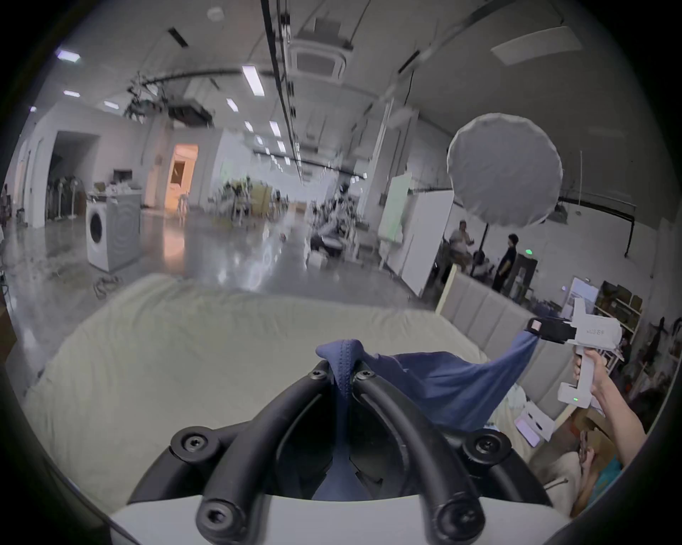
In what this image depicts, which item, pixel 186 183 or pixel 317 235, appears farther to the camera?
pixel 186 183

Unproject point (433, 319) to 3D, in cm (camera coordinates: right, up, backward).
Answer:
(64.4, -32.3, -129.0)

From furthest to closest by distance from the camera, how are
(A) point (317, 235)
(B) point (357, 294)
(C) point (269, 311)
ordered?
1. (A) point (317, 235)
2. (B) point (357, 294)
3. (C) point (269, 311)

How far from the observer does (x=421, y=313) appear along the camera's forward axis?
4.415 feet

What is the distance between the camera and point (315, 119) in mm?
6235

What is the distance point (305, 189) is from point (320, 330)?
23.478ft

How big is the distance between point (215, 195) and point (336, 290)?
5.672 m

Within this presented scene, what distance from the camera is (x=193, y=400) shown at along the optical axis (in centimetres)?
37.1

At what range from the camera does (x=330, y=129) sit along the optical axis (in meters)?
6.511

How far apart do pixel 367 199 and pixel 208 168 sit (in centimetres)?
531.5

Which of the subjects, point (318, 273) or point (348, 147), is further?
point (348, 147)

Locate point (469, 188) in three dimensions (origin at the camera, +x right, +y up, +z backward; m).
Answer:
(0.902, 0.596, -1.160)

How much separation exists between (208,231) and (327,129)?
5895 mm

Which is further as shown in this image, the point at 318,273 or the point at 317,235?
the point at 317,235

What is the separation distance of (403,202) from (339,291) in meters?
2.509

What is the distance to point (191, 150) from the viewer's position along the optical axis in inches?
185.00

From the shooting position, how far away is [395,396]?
0.233ft

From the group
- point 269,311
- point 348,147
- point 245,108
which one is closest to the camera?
point 269,311

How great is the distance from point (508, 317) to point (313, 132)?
27.126ft

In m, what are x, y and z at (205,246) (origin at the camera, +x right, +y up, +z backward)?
(-2.298, 0.453, -2.929)

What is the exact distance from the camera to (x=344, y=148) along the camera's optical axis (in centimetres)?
698.1

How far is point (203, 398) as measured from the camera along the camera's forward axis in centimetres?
39.0

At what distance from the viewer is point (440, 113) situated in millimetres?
4460
